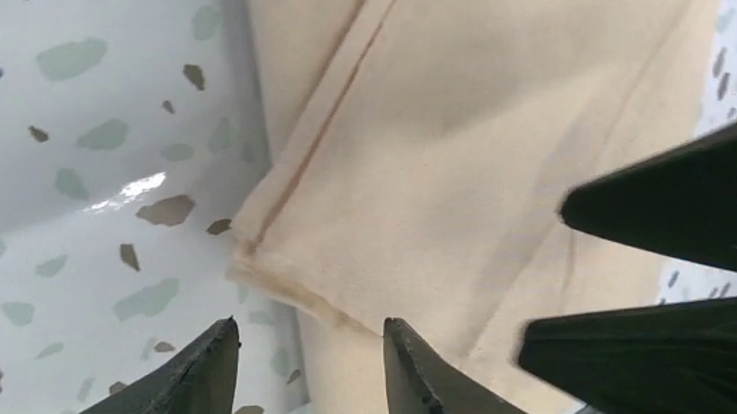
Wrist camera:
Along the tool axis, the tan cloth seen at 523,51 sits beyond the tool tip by 12.5 centimetres.
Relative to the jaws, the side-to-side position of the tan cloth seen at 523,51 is 8.4 centimetres right.
